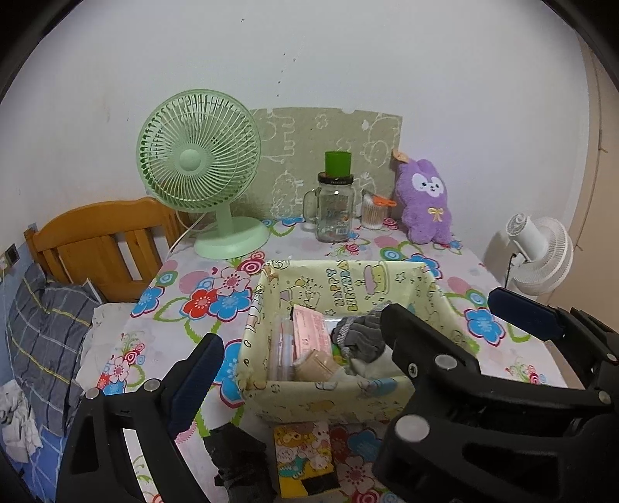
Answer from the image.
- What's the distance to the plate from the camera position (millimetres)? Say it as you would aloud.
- plate not visible
- Does the photo show a small cartoon card?
- yes
